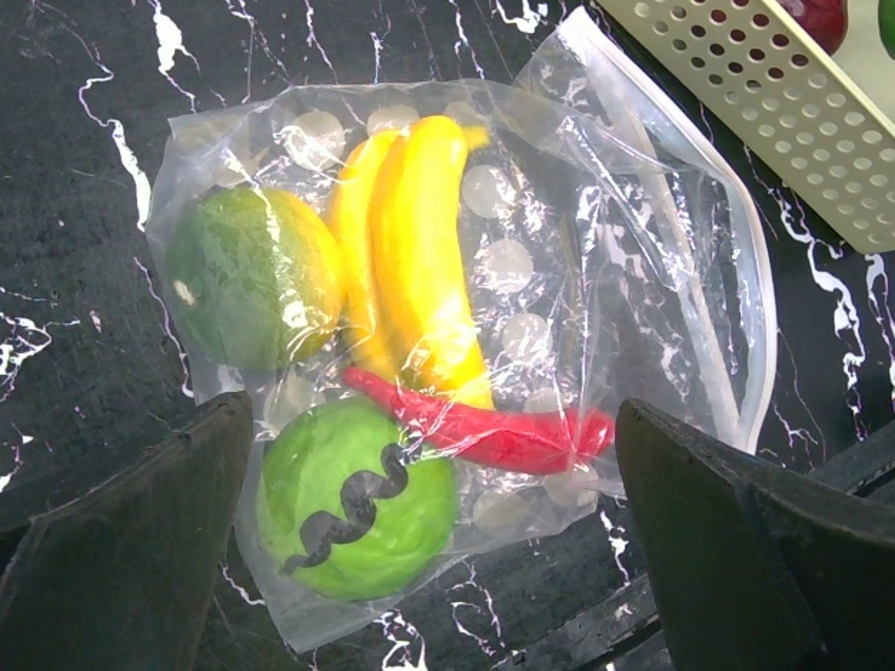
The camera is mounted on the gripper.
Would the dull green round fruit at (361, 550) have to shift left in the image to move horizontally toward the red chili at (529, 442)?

no

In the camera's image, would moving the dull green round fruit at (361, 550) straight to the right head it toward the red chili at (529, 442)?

yes

